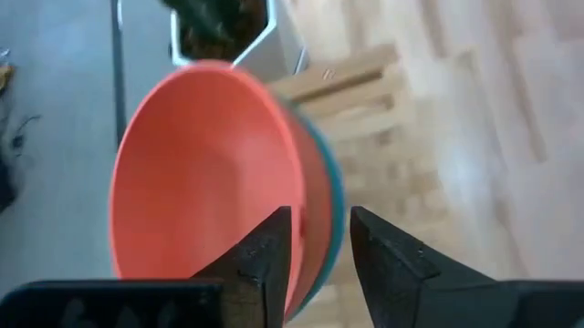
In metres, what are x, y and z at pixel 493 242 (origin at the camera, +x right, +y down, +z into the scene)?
(0.232, 0.089, 0.342)

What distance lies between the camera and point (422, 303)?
0.188 feet

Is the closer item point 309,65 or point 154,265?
point 154,265

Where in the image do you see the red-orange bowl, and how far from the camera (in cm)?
[202, 173], 21.7 cm

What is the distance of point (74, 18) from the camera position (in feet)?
6.034

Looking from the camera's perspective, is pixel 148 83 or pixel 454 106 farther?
pixel 148 83

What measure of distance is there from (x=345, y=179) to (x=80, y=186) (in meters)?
1.912

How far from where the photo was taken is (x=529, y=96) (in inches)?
13.64

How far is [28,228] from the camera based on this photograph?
1.760m

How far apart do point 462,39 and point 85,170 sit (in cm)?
192.6

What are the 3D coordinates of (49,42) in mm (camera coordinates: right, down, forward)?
(-1578, -804, 1884)

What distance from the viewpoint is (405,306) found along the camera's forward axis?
0.210ft

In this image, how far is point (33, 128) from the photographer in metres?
1.844

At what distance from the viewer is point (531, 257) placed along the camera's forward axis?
329 millimetres

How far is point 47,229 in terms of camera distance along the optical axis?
171.3 centimetres

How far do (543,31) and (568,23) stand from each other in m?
0.025

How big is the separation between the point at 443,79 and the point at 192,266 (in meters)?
0.363

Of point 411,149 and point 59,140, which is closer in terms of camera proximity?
point 411,149
